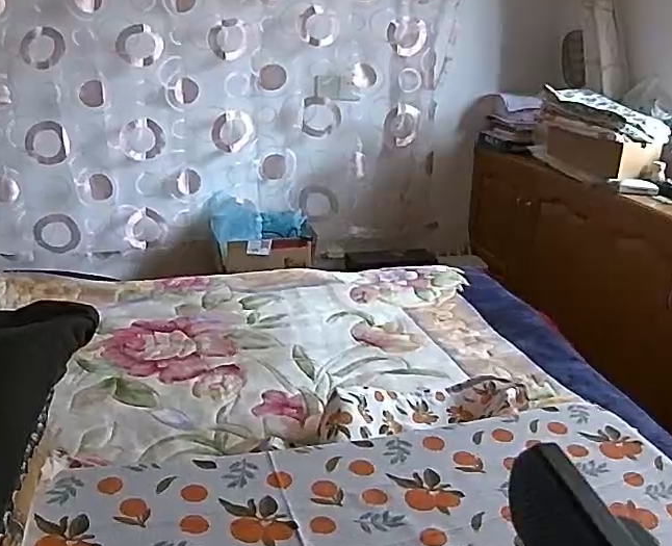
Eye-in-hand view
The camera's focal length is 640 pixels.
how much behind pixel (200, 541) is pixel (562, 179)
About 1.54 m.
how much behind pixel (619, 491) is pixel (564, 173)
About 1.47 m.
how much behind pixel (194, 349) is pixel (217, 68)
About 0.82 m.
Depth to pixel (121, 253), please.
Around 2.04 m.
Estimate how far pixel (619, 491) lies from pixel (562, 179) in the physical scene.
1.62 m
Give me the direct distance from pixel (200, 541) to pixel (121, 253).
I get 1.79 m.
